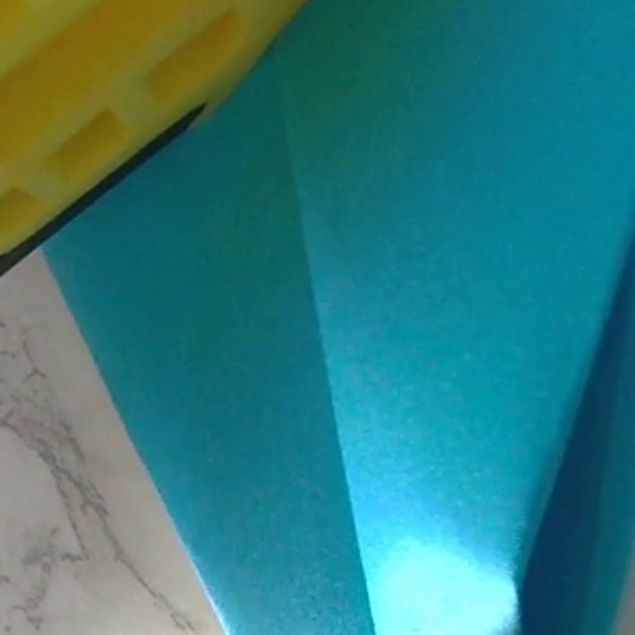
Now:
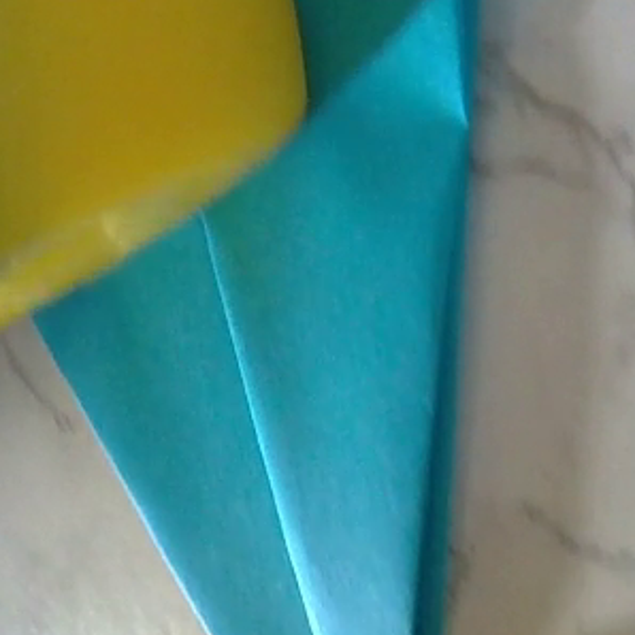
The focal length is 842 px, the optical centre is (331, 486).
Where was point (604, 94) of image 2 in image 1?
out of view
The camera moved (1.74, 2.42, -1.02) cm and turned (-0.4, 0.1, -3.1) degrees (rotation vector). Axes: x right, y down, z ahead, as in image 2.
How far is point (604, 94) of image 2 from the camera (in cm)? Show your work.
In image 1: out of view, so can't triangulate
Depth by eye ≈ 6.7 cm
